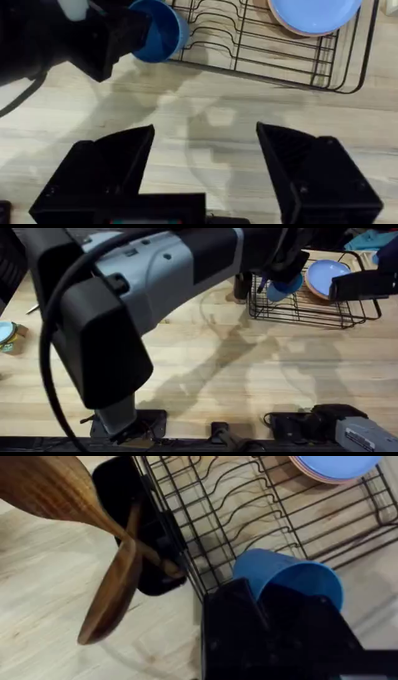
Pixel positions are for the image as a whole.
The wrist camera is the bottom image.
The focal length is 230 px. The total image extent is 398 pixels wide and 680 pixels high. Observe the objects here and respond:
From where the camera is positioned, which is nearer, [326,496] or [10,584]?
[10,584]

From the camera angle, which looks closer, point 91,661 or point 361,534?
point 91,661

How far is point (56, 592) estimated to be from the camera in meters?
0.352

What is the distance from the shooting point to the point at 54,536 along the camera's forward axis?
35.7cm

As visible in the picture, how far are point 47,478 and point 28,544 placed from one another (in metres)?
0.224

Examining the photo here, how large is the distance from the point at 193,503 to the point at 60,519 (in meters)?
0.220

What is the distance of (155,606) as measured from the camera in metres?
0.362

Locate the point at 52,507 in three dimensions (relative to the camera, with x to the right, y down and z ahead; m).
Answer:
(-0.127, -0.055, 0.198)

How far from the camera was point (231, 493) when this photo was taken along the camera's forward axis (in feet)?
1.265

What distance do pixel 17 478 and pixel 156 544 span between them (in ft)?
0.637

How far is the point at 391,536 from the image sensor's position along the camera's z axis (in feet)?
1.330

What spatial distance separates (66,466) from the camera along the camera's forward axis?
0.177 metres

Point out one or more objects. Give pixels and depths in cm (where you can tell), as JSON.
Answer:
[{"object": "small bright-blue plastic cup", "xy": [292, 574], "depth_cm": 20.8}, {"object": "spoon holder", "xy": [134, 524], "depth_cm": 23.9}, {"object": "black wire rack", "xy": [249, 506]}, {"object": "pale blue round plates", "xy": [337, 465], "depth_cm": 36.2}]

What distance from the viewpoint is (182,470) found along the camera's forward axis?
381 millimetres

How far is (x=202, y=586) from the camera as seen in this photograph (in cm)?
36.9

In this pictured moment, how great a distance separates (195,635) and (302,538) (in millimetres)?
246

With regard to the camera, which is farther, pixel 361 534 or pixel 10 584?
pixel 361 534

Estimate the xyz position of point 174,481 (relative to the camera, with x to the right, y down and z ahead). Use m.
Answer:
(-0.038, -0.148, 0.379)
